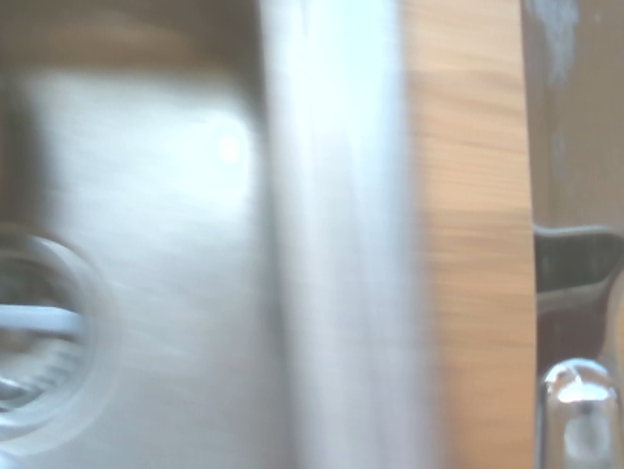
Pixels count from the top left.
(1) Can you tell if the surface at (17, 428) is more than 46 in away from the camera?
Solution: No
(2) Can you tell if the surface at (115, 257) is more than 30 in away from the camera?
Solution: No
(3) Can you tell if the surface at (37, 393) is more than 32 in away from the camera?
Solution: No
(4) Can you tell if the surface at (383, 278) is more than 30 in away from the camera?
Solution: No
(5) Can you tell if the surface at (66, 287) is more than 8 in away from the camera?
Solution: Yes
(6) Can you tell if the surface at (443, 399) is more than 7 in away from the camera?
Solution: Yes
